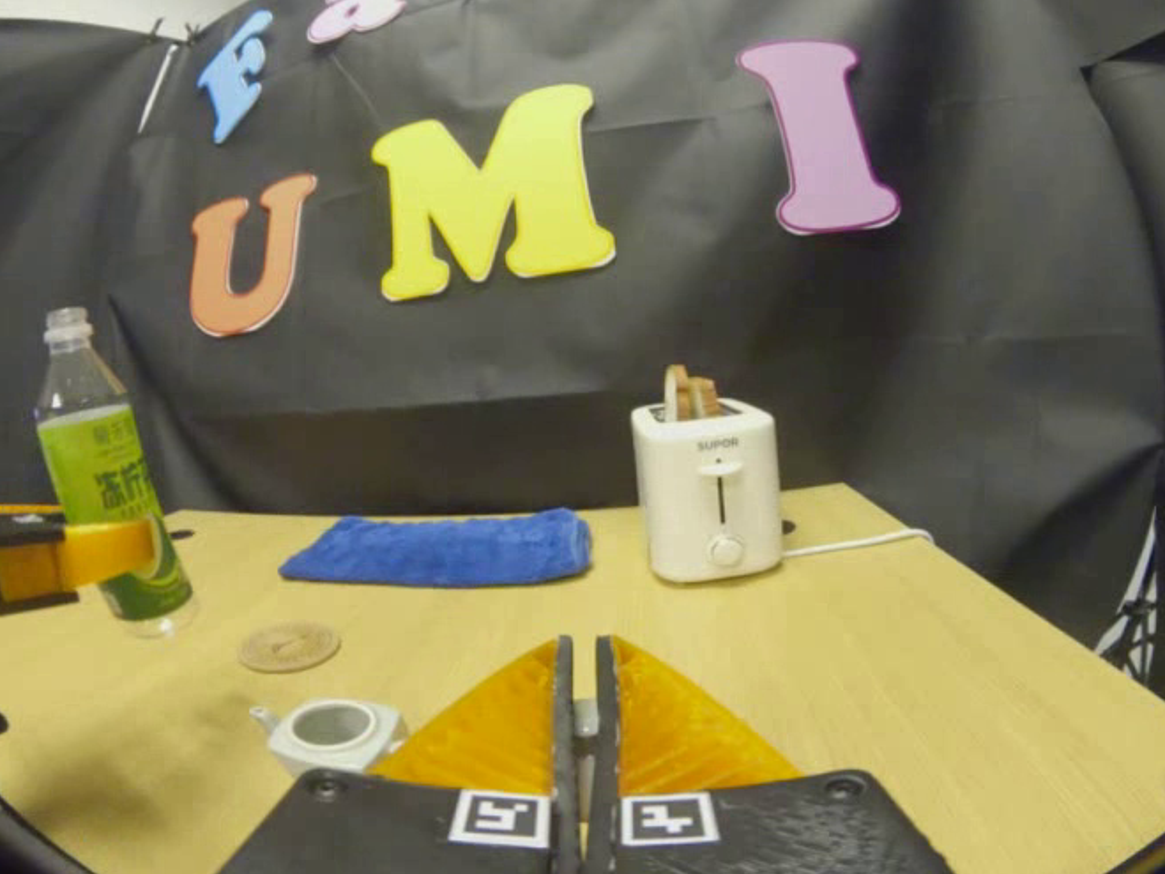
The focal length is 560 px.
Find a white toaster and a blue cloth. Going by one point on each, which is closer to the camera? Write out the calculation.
White toaster: pixel (702, 455), depth ~ 47.2 cm
Blue cloth: pixel (497, 549), depth ~ 58.7 cm
Depths: 47.2 < 58.7
Answer: white toaster
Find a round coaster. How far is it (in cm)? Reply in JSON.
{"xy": [294, 646], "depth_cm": 37.1}
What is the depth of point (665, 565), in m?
0.492
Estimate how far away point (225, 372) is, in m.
0.849
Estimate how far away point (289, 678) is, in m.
0.326
